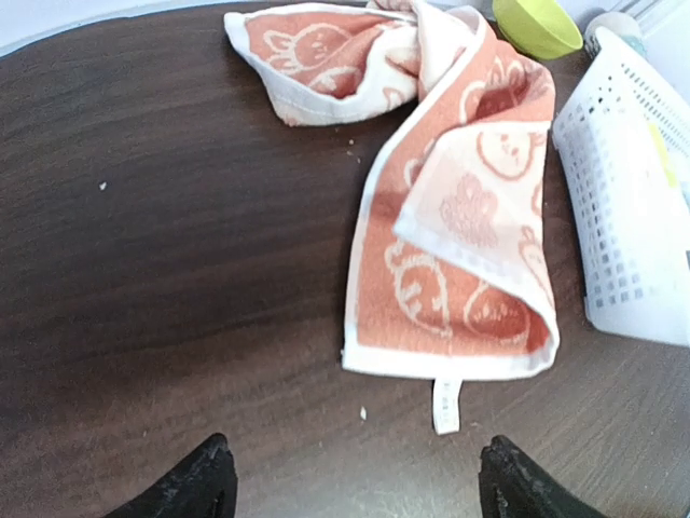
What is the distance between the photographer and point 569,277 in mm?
253

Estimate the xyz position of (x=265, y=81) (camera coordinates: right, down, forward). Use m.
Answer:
(-0.050, -0.106, 0.182)

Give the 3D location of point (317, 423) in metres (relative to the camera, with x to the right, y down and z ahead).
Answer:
(-0.018, 0.075, 0.166)

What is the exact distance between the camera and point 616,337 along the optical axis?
0.865ft

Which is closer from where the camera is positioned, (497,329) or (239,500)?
(239,500)

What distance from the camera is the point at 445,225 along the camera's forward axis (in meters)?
0.185

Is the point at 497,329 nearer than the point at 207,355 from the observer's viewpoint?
No

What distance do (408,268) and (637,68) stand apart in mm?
290

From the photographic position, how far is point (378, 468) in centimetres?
17.0

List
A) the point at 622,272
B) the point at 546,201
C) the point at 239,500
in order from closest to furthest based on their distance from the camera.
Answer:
the point at 239,500
the point at 622,272
the point at 546,201

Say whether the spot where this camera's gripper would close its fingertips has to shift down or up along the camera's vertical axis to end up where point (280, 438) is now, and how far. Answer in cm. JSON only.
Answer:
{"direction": "down", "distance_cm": 2.7}

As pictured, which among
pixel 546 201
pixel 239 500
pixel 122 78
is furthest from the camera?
pixel 546 201

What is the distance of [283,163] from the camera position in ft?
0.626

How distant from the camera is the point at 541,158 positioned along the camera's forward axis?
0.233 meters

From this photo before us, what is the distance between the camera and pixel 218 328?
160 millimetres

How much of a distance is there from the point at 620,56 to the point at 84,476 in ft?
1.507

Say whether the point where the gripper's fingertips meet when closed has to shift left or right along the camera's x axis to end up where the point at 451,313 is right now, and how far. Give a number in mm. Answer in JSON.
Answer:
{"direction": "right", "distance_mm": 54}

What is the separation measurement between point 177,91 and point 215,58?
35 mm

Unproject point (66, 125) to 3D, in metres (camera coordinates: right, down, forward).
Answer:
(-0.164, -0.082, 0.151)

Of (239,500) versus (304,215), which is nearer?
(239,500)

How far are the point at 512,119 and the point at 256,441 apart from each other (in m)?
0.235

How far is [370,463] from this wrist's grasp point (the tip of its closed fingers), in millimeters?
90

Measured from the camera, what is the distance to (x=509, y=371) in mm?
188

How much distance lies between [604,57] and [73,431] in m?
0.408

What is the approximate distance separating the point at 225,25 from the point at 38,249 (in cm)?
17.3

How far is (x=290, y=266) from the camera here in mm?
180

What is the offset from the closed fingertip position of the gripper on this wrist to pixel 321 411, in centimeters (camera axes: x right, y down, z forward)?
(-1.7, 1.6, 7.5)
